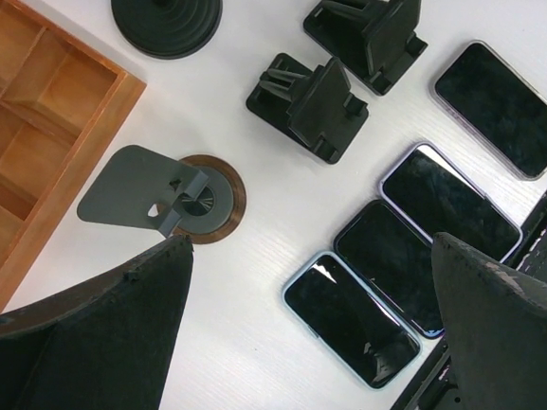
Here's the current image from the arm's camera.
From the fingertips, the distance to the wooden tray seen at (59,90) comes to 40 centimeters.
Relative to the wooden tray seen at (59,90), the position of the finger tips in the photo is lower.
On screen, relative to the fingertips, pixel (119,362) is lower.
